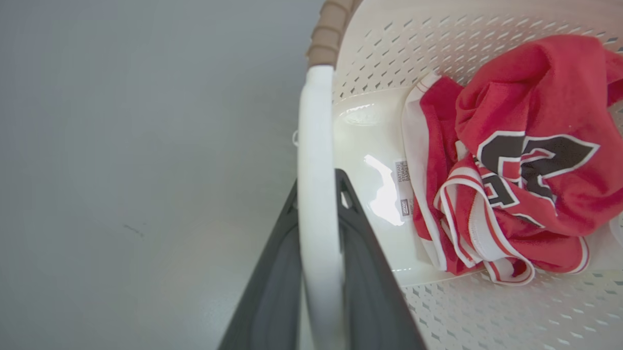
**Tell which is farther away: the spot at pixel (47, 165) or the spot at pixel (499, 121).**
the spot at pixel (47, 165)

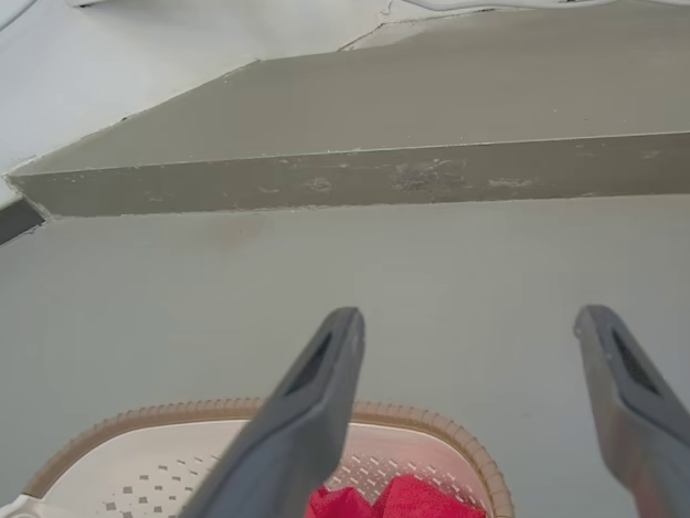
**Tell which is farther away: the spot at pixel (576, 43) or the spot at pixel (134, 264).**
the spot at pixel (134, 264)

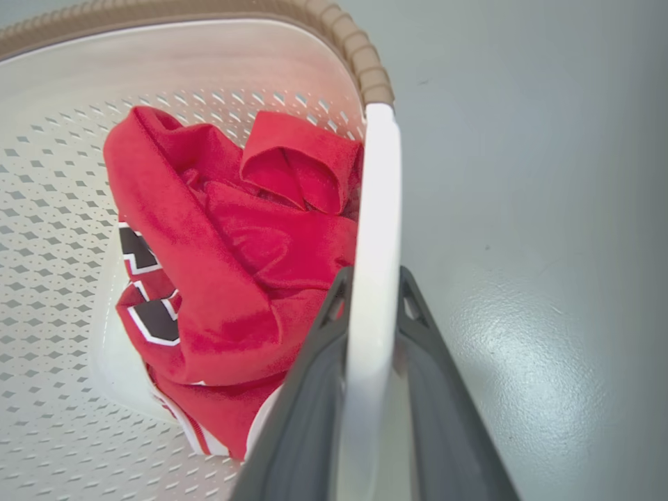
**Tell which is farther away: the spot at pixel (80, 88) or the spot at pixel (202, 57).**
the spot at pixel (80, 88)

